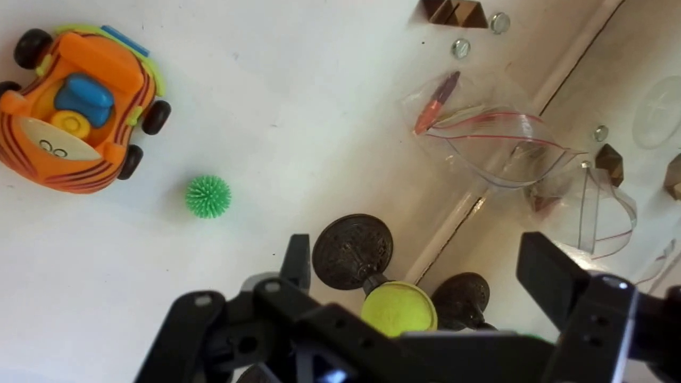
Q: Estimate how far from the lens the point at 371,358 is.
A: 80 millimeters.
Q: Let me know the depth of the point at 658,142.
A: 523 millimeters.
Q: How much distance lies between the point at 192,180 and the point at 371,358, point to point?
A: 303 millimeters.
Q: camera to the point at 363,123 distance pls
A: 378 millimeters.
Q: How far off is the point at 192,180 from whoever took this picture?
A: 345 millimeters.
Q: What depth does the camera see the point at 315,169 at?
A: 380 millimeters.
